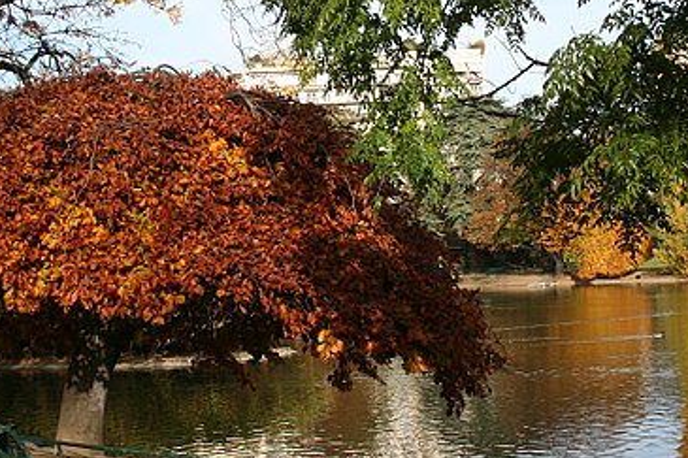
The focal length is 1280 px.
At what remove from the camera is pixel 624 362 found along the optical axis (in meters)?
28.3

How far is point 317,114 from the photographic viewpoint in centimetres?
1221

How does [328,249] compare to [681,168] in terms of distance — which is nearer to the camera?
[681,168]

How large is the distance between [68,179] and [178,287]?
131 centimetres

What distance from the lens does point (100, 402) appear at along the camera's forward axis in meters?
13.1

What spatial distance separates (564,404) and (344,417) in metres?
3.80

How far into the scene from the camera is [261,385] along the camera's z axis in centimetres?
2792

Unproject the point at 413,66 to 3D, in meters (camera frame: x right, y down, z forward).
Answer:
(0.46, -1.08, 8.48)

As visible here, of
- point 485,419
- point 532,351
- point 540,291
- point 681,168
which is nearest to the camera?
point 681,168

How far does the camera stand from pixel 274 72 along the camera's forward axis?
1754 cm

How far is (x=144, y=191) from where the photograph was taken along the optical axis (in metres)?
10.8

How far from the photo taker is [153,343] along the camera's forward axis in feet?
44.7

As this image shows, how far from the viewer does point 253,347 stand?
1297 cm

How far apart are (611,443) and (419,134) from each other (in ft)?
37.2

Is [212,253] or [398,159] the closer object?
[398,159]

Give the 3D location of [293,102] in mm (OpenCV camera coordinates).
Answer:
(-487, -1206, 12192)

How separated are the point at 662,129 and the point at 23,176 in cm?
570

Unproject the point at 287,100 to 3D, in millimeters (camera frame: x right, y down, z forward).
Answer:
(-541, -1223, 12182)

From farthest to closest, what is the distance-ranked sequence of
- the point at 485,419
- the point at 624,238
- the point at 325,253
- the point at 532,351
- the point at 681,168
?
the point at 532,351 > the point at 485,419 > the point at 325,253 > the point at 624,238 > the point at 681,168

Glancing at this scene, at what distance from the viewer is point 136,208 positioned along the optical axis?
1091 cm

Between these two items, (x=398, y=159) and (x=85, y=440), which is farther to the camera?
(x=85, y=440)

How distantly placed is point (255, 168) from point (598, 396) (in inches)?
531

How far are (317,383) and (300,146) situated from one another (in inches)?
673
